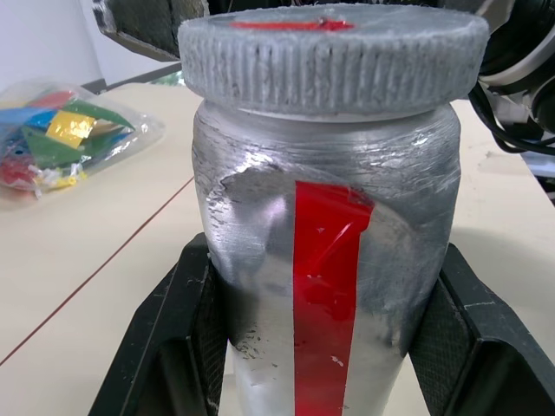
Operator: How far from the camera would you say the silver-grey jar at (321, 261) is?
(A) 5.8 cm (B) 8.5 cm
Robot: A
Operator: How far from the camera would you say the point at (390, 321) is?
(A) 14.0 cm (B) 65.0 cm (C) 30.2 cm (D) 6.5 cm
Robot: D
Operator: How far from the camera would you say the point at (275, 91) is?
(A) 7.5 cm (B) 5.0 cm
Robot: B
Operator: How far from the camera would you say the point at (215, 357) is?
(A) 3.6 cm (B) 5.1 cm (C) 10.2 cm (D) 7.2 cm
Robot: D
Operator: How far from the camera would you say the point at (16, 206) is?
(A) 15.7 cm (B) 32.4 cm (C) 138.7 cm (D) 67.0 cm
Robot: B
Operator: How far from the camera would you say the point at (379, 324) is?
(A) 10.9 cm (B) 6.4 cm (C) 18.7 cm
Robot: B
